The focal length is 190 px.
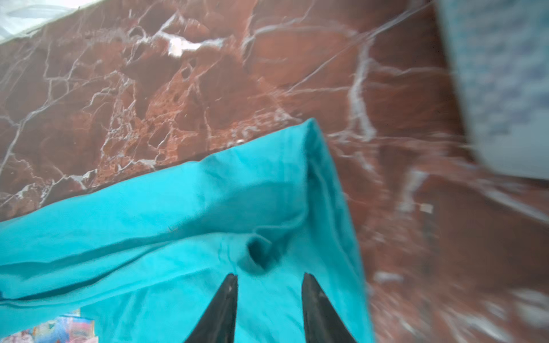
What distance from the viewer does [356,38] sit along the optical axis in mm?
157

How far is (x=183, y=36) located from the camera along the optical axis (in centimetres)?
20.2

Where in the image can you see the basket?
(505, 89)

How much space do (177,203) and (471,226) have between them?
20.6 cm

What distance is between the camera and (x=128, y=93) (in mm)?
206

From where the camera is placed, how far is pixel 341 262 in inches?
5.01

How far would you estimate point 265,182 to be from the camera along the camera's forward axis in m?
0.149

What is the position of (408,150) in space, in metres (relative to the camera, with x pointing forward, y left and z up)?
(0.134, -0.097, 0.014)

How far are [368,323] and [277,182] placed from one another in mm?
102

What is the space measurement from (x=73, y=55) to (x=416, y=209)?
1.295 ft

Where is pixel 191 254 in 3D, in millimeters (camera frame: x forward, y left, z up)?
(150, 60, -60)

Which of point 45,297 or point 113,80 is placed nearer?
point 45,297

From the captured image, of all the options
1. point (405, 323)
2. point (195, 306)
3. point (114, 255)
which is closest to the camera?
point (405, 323)

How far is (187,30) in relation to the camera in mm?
202

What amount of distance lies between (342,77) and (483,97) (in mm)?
83

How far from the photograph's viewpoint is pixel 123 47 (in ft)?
0.726

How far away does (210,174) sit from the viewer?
0.516ft

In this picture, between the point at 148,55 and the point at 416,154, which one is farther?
the point at 148,55
